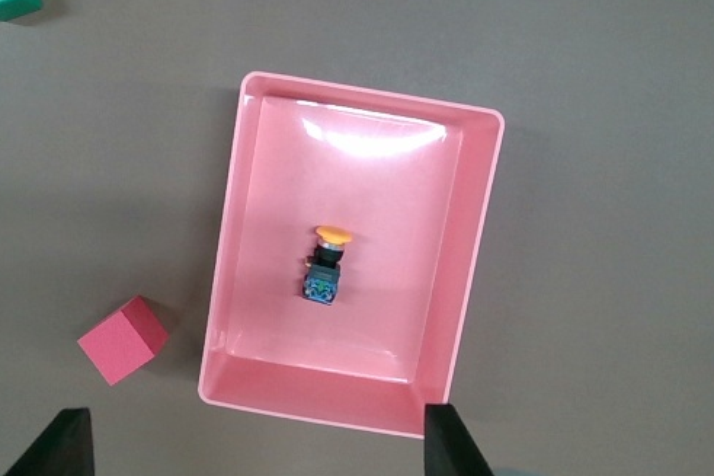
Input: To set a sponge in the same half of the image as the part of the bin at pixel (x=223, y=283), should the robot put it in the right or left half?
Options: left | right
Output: left
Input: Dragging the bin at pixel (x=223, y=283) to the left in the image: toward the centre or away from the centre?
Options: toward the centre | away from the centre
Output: away from the centre
